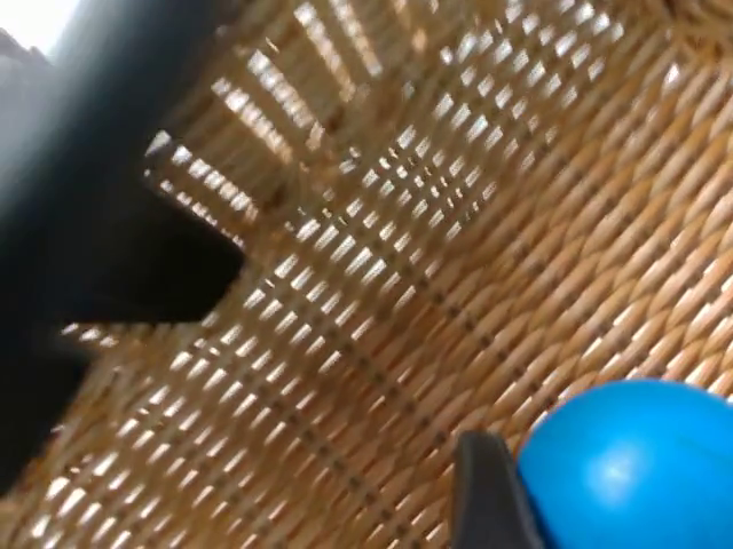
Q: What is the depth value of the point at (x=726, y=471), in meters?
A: 0.099 meters
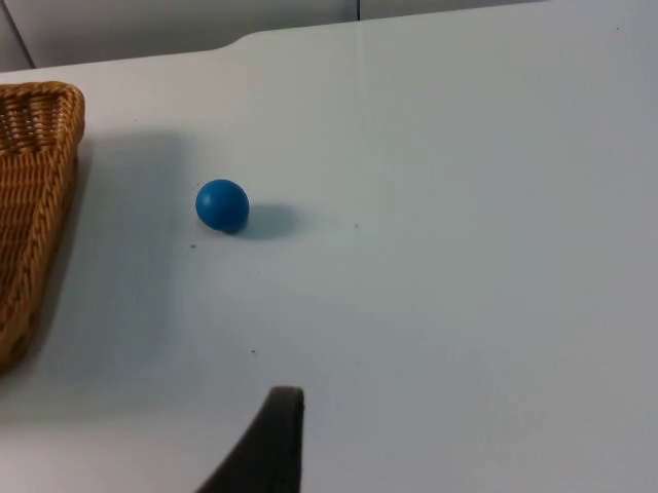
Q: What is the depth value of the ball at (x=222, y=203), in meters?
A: 0.490 meters
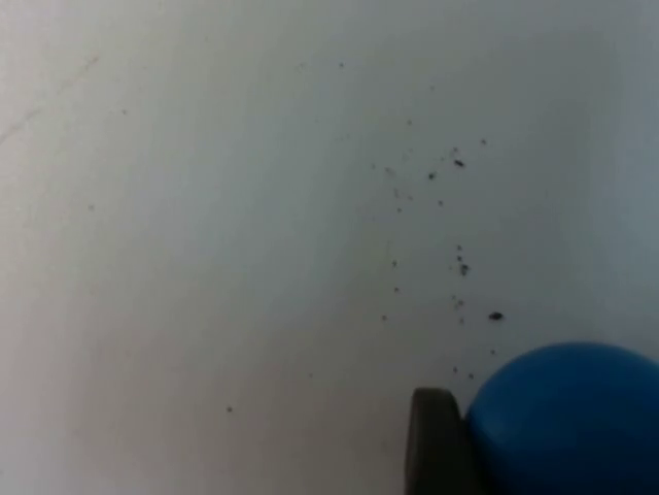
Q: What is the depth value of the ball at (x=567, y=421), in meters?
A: 0.100 meters
